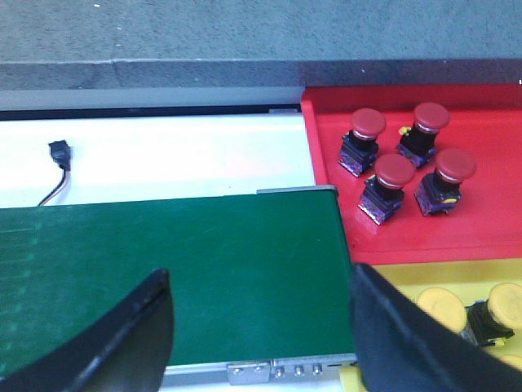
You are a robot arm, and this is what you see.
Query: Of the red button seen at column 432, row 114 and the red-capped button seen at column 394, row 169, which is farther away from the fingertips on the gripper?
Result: red button
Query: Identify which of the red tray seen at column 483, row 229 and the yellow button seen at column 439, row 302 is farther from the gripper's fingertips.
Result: red tray
